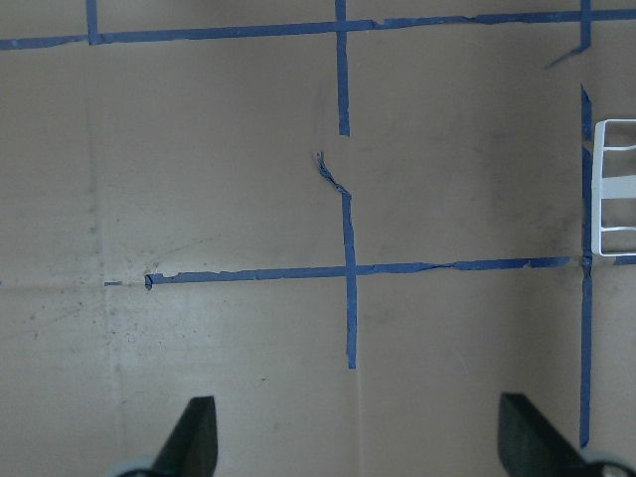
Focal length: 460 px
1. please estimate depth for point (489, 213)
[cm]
45.6
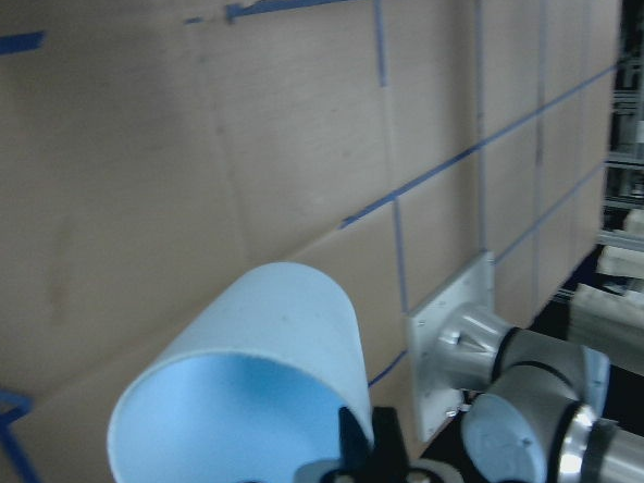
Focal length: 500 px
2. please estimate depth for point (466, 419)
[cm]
64.1
